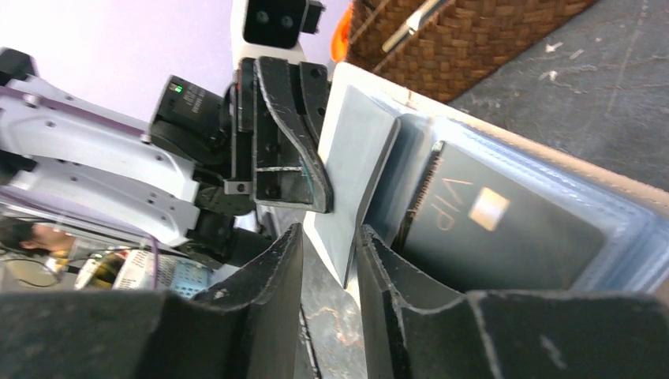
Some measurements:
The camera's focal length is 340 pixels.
If someone slid the sleeved dark VIP card @ x=489, y=229 over to the pale card @ x=351, y=166, would it travel up or down in the frame? Answer: Up.
does moving the pale card @ x=351, y=166 to the sleeved dark VIP card @ x=489, y=229 mean bringing it closer to the camera or farther from the camera? Answer: Closer.
which way should the sleeved dark VIP card @ x=489, y=229 move sideways to be horizontally centered in the image? one word please. Answer: Left.
Would a person carrying the sleeved dark VIP card @ x=489, y=229 over to the pale card @ x=351, y=166 have to move it toward the right or the left side of the photo? Answer: Left.
